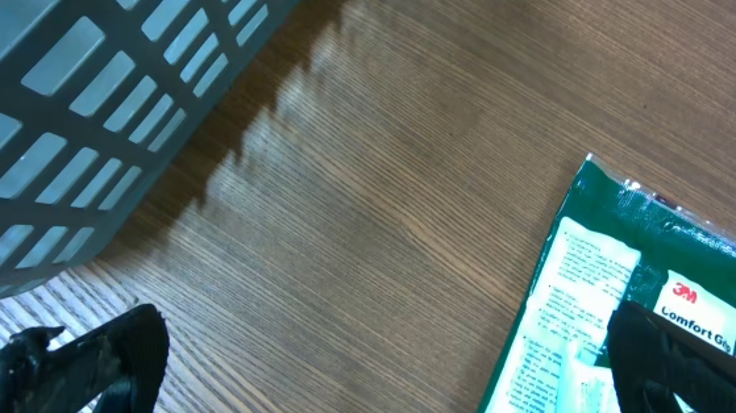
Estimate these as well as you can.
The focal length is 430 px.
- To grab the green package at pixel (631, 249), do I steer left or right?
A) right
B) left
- A) right
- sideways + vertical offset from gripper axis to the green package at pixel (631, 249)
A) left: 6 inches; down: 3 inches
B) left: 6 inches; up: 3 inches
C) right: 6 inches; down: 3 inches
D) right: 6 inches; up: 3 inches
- C) right: 6 inches; down: 3 inches
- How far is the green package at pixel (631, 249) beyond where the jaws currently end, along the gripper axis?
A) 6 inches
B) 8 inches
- A) 6 inches
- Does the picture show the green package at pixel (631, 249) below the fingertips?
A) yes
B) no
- B) no
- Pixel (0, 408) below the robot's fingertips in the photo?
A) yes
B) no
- A) yes
